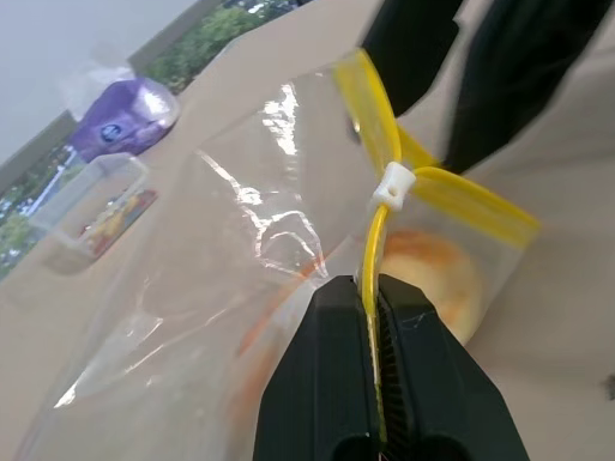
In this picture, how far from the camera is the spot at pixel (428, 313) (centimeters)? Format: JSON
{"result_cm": 7.5}
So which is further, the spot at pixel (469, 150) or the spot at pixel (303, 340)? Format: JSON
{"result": "spot at pixel (469, 150)"}
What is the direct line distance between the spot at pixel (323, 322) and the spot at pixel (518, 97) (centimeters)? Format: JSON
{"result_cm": 7.8}
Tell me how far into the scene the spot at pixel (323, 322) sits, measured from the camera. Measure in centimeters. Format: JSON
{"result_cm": 7.3}
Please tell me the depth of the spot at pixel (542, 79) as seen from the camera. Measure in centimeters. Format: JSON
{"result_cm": 11.2}
